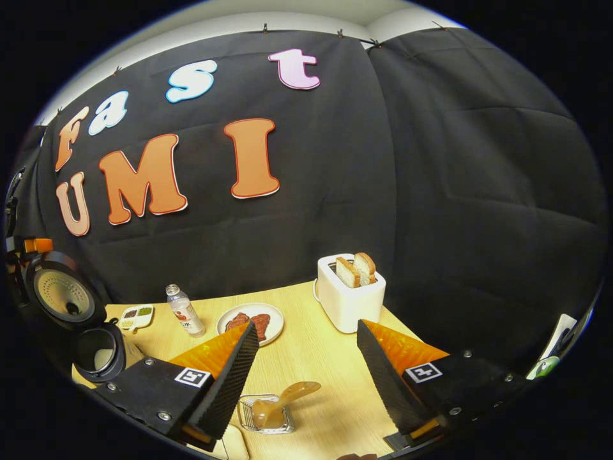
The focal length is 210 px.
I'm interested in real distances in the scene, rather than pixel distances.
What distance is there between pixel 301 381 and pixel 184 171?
2.500 feet

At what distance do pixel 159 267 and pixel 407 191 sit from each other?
1.055 m

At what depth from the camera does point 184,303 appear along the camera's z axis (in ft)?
1.462

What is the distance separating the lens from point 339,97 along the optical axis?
63.9cm

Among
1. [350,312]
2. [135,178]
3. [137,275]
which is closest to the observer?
[350,312]

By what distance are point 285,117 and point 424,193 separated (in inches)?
23.75

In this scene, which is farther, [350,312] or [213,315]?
[213,315]

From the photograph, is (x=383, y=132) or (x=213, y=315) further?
(x=383, y=132)

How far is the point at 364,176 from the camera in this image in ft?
2.510

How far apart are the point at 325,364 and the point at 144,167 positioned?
0.869 meters

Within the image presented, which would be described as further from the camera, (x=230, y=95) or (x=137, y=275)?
(x=137, y=275)

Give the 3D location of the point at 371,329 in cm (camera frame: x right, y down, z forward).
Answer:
(4.5, 7.6, 11.8)

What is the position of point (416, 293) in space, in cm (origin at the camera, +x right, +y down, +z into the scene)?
(48.8, 31.4, 76.2)

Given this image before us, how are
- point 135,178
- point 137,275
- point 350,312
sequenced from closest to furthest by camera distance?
point 350,312, point 135,178, point 137,275

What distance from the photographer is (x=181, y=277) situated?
2.196 ft

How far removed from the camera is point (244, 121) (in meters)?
0.582

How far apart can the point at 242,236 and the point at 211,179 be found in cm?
25.6

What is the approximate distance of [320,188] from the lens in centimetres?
73.4

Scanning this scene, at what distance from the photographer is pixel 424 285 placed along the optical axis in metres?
0.722

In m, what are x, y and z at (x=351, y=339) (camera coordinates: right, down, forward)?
(0.116, 0.315, 0.439)

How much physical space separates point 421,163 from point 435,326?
76.7cm

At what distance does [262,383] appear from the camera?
0.317 m

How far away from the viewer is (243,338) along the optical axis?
0.109 meters
